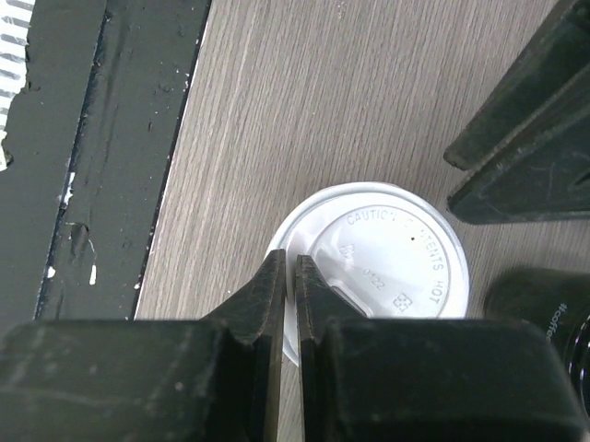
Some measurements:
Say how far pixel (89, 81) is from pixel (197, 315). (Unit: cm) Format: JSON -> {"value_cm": 16.8}
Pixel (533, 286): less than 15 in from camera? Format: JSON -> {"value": true}
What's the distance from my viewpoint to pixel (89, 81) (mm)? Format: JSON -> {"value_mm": 230}
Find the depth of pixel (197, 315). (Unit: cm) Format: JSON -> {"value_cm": 24.6}
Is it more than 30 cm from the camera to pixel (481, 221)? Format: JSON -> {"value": false}
